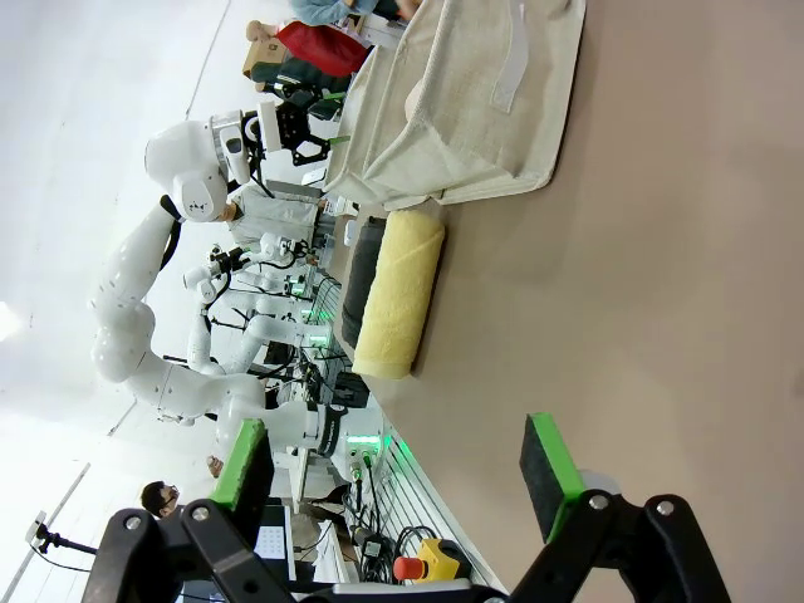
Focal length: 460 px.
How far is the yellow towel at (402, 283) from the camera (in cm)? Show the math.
Physical size ~ 21.1 cm
Opposite edges: (379, 377), (420, 212)
Size in pixels = sqrt((420 - 379)**2 + (377 - 212)**2) = 170 px
Distance = focal length * physical size / size in pixels = 460 * 21.1 / 170 = 57.1 cm
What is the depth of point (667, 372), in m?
0.226
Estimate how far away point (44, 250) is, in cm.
355.3
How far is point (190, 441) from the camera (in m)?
4.514
